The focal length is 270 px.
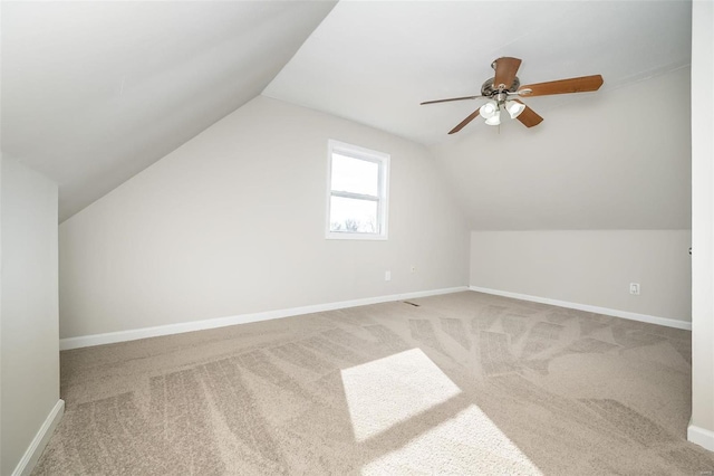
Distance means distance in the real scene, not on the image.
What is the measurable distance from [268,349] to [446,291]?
3393 millimetres

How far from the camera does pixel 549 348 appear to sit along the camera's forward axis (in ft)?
7.58

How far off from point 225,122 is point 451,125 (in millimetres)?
2668

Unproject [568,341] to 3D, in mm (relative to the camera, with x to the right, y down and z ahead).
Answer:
(1945, 950, 2482)

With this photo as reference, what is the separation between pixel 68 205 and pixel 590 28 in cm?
367

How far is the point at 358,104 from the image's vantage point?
3070mm

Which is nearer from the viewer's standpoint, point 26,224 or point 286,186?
point 26,224

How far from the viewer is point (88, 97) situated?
0.91m

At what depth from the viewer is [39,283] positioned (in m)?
1.11

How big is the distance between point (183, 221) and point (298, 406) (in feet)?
6.54

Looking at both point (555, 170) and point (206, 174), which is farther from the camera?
point (555, 170)

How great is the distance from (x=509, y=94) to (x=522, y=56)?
1.30 feet

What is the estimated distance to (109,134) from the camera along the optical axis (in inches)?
50.8

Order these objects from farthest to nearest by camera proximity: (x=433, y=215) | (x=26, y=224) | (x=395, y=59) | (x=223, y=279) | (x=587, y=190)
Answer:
(x=433, y=215)
(x=587, y=190)
(x=223, y=279)
(x=395, y=59)
(x=26, y=224)

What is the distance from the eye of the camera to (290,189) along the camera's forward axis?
309cm

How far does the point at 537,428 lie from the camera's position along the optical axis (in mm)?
1306

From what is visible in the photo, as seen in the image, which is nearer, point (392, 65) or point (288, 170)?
point (392, 65)

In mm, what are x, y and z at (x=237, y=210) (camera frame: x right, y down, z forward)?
(-1235, -281, 2777)

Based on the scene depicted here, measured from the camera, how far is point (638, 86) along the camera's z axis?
8.02 ft

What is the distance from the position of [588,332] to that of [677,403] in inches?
54.1

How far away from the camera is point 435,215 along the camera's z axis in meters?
4.55

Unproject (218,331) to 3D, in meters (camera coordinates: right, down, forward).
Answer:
(-1.30, 0.87, 2.53)

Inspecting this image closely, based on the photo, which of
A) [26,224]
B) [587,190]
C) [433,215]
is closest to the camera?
[26,224]
